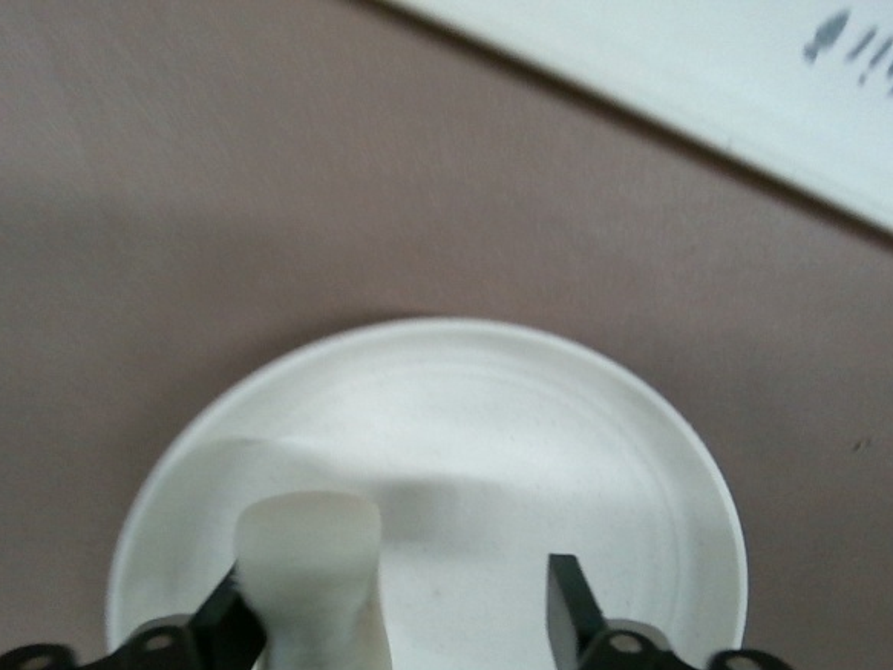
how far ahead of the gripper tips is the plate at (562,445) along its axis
Close to 3.1 cm.

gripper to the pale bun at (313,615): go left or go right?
For the pale bun at (313,615), it's left.

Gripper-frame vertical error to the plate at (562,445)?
It's 3.7 cm up.

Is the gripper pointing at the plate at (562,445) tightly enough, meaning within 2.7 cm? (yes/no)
no

